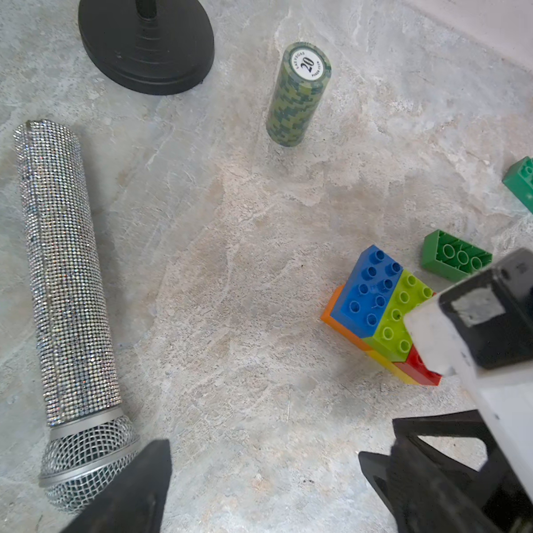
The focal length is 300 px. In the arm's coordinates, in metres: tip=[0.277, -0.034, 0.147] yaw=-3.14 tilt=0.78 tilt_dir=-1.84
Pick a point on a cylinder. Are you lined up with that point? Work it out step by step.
Cylinder: pixel (304, 67)
Spot straight below the gripper: (232, 403)
Error right in the picture ≈ 0.037 m
Error up in the picture ≈ 0.229 m
Picture right, in the arm's axes = (cos(yaw), sin(yaw)) = (cos(-3.14), sin(-3.14)) = (-1.000, -0.002)
Picture up, in the arm's axes = (-sin(yaw), cos(yaw)) = (0.002, -1.000)
Move = error right × picture right + error up × picture up = 0.037 × (-1.000, -0.002) + 0.229 × (0.002, -1.000) = (-0.037, -0.229) m
Goal = tip + move = (0.277, -0.034) + (-0.037, -0.229) = (0.240, -0.263) m
Length of the move = √((-0.037)² + (-0.229)²) = 0.232 m
Lined up (within 0.02 m)? 0.232 ≥ 0.02, so no
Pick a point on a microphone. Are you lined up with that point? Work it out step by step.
Microphone: pixel (94, 439)
Spot straight below the gripper: (232, 403)
Error right in the picture ≈ -0.077 m
Error up in the picture ≈ -0.011 m
Picture right, in the arm's axes = (cos(yaw), sin(yaw)) = (cos(-3.14), sin(-3.14)) = (-1.000, -0.002)
Picture up, in the arm's axes = (-sin(yaw), cos(yaw)) = (0.002, -1.000)
Move = error right × picture right + error up × picture up = -0.077 × (-1.000, -0.002) + (-0.011) × (0.002, -1.000) = (0.077, 0.011) m
Goal = tip + move = (0.277, -0.034) + (0.077, 0.011) = (0.354, -0.023) m
Length of the move = √(0.077² + 0.011²) = 0.078 m
Lined up (within 0.02 m)? 0.078 ≥ 0.02, so no
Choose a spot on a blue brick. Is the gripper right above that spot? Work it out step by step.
Blue brick: pixel (367, 293)
Spot straight below the gripper: (232, 403)
Error right in the picture ≈ 0.093 m
Error up in the picture ≈ 0.073 m
Picture right, in the arm's axes = (cos(yaw), sin(yaw)) = (cos(-3.14), sin(-3.14)) = (-1.000, -0.002)
Picture up, in the arm's axes = (-sin(yaw), cos(yaw)) = (0.002, -1.000)
Move = error right × picture right + error up × picture up = 0.093 × (-1.000, -0.002) + 0.073 × (0.002, -1.000) = (-0.093, -0.073) m
Goal = tip + move = (0.277, -0.034) + (-0.093, -0.073) = (0.184, -0.107) m
Length of the move = √((-0.093)² + (-0.073)²) = 0.118 m
Lined up (within 0.02 m)? 0.118 ≥ 0.02, so no
